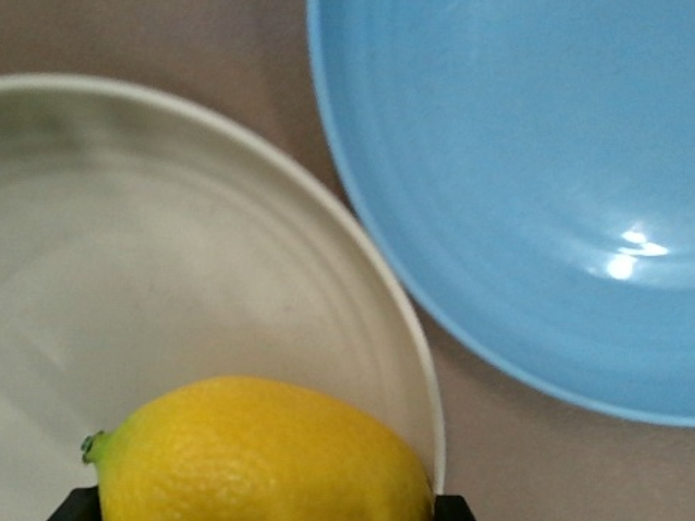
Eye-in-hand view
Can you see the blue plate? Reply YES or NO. YES
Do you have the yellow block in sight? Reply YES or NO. NO
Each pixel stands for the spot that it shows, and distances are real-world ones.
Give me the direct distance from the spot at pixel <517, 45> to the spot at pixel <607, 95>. 2.6 centimetres
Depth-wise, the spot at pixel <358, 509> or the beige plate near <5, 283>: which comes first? the spot at pixel <358, 509>
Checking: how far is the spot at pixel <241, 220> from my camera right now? 15.4 centimetres
